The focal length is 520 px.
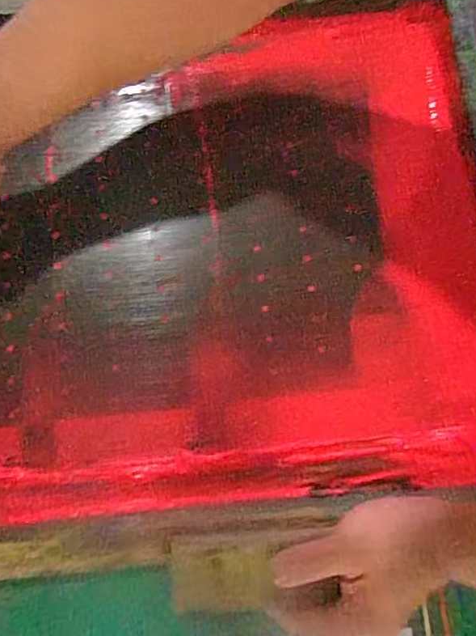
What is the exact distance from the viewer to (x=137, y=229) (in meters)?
0.495

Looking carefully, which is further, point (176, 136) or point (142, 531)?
point (176, 136)

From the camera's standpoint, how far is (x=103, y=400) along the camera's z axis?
496 millimetres

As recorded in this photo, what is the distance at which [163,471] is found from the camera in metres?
0.493

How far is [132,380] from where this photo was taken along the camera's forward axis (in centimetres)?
49.8

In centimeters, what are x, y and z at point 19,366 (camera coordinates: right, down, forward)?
(-20.3, 3.8, 48.9)

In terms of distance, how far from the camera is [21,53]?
0.984 ft

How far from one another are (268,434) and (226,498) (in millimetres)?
65

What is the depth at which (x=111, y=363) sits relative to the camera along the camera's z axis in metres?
0.497

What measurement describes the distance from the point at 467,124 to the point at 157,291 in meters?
0.346

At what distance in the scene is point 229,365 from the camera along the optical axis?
50.9cm

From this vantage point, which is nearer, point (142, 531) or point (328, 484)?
point (142, 531)

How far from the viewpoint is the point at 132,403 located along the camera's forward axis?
1.632ft

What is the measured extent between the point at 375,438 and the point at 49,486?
294 mm

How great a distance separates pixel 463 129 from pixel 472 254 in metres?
0.123

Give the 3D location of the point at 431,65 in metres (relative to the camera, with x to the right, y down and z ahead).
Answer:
(0.195, -0.258, 0.493)

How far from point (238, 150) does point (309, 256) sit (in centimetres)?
13.0

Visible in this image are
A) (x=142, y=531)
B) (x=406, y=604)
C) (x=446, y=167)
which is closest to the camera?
(x=406, y=604)

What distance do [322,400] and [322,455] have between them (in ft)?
0.153

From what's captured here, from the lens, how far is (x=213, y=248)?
19.85 inches

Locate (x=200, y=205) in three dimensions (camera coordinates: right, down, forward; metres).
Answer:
(-0.039, -0.117, 0.504)

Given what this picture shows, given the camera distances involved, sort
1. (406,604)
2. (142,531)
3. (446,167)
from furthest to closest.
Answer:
(446,167)
(142,531)
(406,604)
